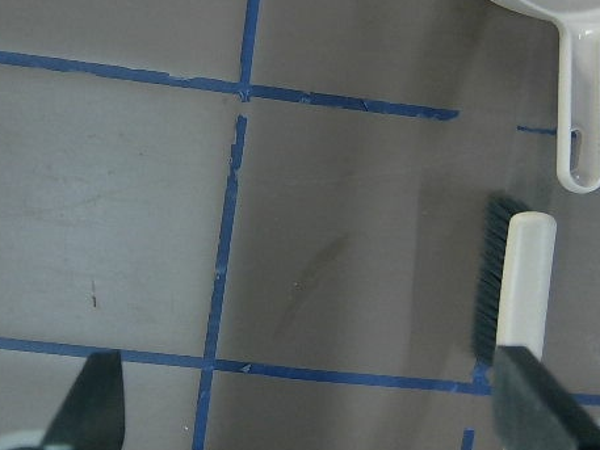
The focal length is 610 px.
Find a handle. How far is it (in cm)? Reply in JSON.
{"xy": [582, 42], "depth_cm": 45.8}
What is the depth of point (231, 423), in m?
0.533
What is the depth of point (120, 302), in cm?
51.8
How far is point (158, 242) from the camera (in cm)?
51.5
